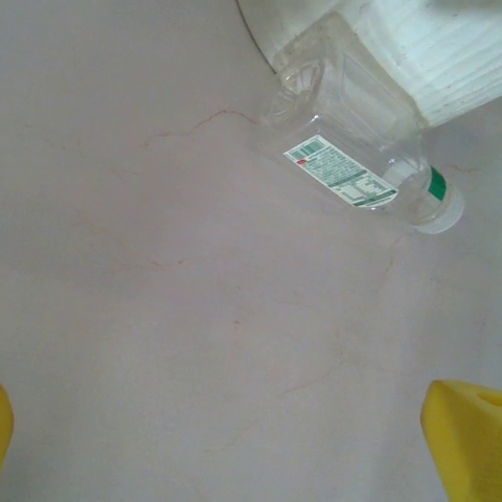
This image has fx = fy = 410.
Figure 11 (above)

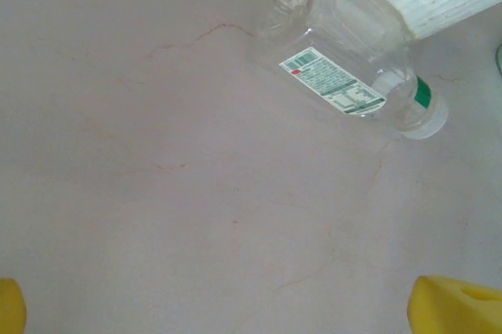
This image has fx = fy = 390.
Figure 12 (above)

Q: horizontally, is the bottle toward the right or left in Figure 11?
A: right
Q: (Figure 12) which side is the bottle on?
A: right
